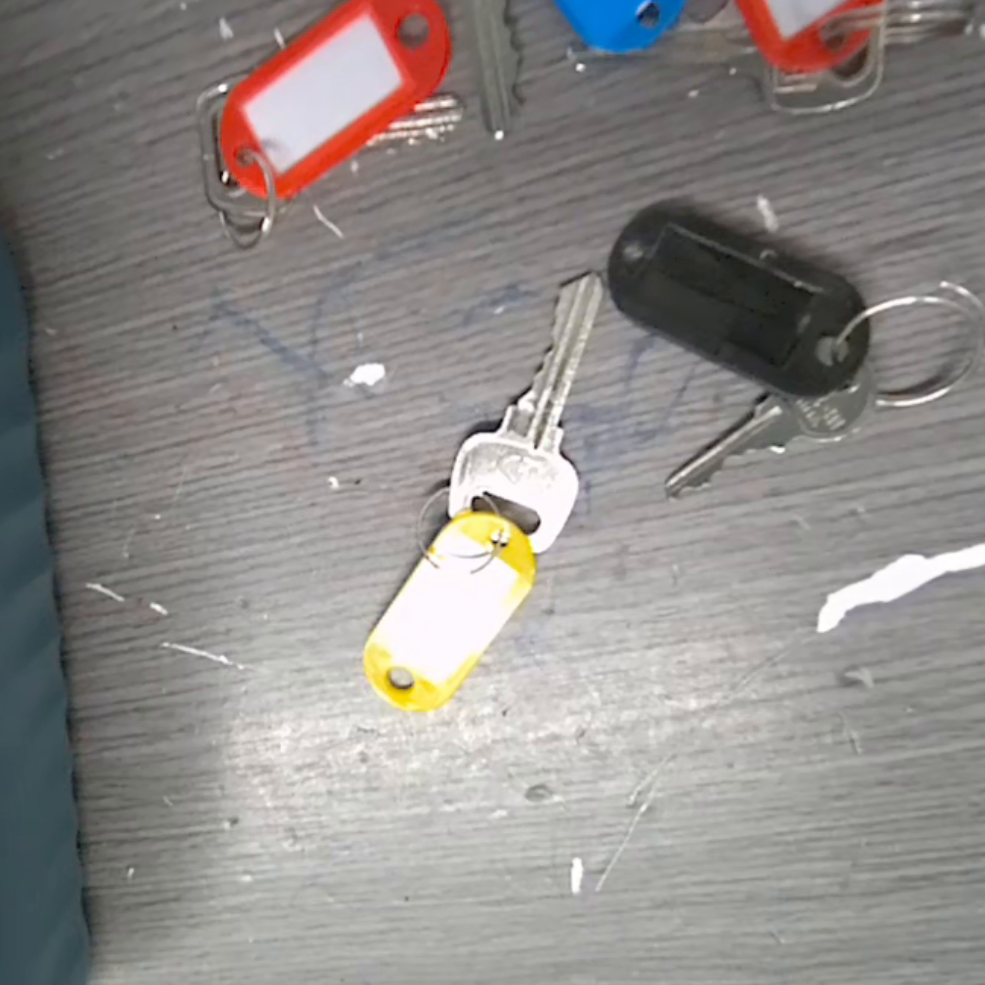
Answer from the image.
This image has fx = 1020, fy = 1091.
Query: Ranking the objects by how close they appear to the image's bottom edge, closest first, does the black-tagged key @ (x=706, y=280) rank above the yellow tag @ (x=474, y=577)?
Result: No.
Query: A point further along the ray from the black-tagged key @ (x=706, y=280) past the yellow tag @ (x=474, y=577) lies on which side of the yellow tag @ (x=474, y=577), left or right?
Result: Left.
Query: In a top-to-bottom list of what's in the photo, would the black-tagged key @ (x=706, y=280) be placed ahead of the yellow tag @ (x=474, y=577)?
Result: Yes.
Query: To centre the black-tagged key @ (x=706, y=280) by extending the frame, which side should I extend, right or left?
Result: Right.
